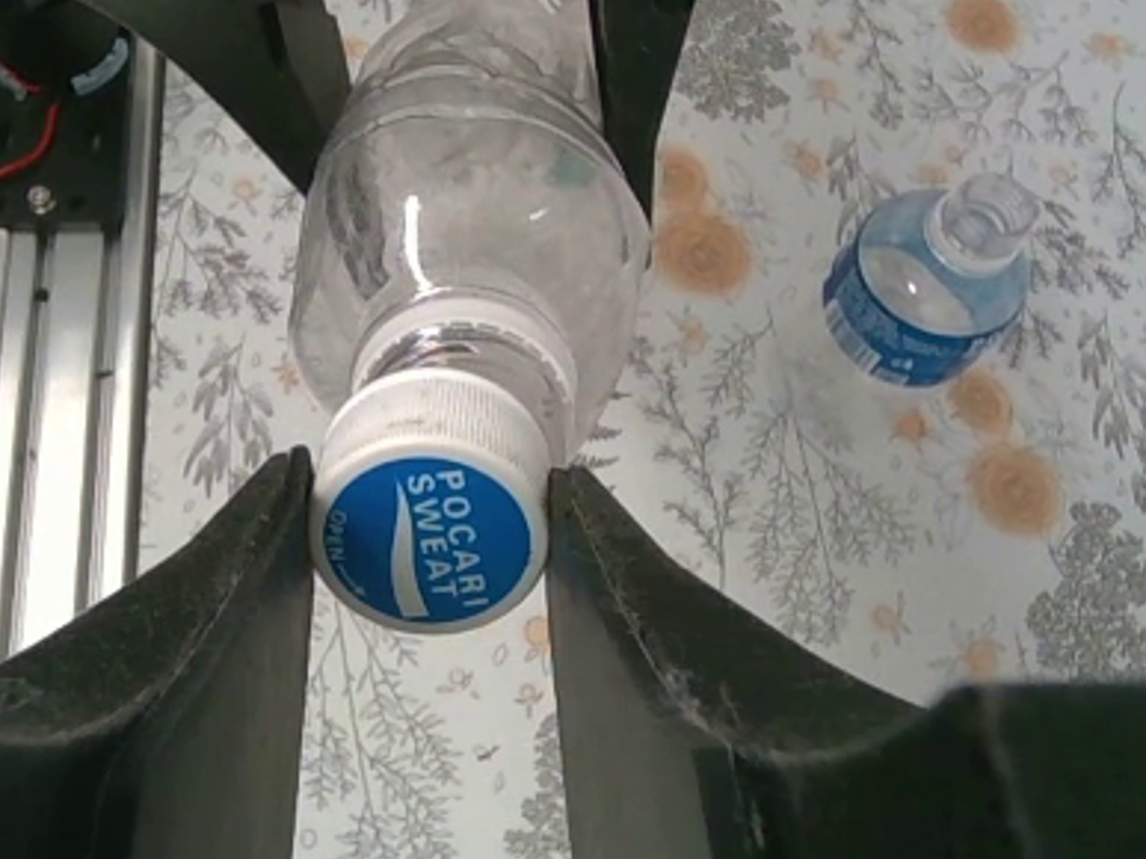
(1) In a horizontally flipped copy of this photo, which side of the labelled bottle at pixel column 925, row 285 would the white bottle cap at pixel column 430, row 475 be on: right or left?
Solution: Right
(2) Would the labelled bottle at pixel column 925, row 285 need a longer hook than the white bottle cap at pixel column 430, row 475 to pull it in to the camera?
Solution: Yes
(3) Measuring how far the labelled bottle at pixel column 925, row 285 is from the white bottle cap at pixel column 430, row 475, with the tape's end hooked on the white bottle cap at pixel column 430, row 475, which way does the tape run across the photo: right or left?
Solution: Right
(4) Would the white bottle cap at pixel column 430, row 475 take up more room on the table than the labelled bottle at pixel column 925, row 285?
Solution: No
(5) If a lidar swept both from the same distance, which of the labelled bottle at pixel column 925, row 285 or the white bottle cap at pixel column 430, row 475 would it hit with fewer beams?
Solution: The white bottle cap
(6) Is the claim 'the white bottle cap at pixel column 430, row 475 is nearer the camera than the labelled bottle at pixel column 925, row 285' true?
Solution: Yes
